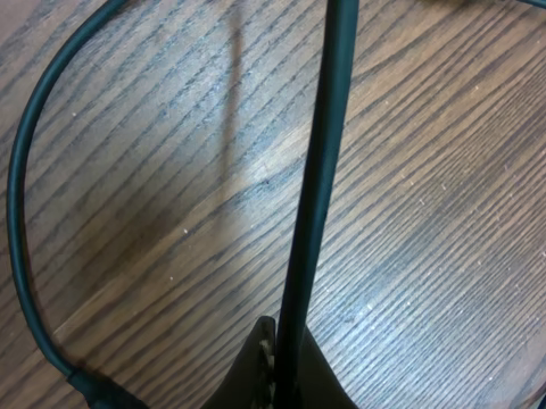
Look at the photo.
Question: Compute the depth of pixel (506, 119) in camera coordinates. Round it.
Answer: 7 in.

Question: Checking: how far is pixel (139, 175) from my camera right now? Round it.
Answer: 6 in.

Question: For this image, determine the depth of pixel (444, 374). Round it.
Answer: 7 in.

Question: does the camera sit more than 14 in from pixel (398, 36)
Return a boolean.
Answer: False

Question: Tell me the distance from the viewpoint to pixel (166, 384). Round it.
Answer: 6 in.

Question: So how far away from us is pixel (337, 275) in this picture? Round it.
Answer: 6 in.

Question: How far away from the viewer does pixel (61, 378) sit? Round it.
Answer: 6 in.

